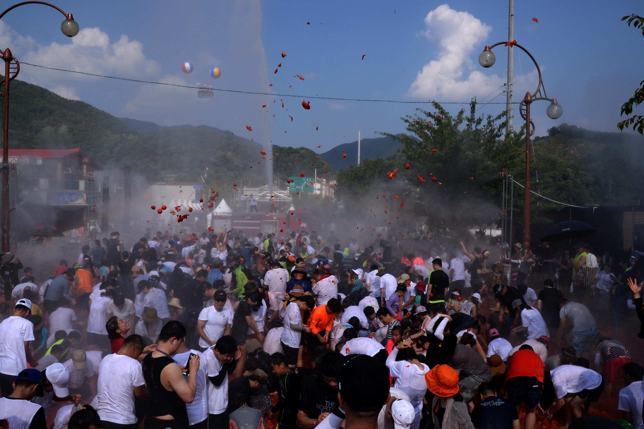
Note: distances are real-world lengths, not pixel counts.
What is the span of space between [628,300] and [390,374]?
26.1ft

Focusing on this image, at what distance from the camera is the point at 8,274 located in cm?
1069

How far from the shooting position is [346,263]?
476 inches

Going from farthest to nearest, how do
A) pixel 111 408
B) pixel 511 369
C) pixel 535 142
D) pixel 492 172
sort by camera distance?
pixel 535 142 → pixel 492 172 → pixel 511 369 → pixel 111 408

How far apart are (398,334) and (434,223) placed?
14.9 metres

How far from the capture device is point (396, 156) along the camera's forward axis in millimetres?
23911

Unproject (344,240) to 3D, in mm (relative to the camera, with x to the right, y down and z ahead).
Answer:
(1370, 1593, 27451)

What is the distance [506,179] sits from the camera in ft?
53.3

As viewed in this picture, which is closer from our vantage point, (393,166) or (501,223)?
(501,223)

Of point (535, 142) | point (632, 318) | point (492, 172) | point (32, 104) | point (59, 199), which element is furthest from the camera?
point (32, 104)

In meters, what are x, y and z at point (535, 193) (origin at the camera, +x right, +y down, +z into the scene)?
(8.46, -0.82, 18.04)

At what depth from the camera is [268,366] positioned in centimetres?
555

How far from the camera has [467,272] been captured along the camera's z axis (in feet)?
40.4

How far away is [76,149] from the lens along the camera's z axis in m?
39.0

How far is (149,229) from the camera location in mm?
22363

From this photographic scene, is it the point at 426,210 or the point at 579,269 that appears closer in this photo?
the point at 579,269

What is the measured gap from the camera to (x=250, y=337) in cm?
806

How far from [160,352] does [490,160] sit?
16894mm

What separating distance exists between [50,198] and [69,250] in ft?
29.8

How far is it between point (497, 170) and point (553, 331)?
994 cm

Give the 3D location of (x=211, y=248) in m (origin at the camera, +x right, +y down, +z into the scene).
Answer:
(-3.79, 1.17, 15.56)

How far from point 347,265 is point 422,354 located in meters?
6.66
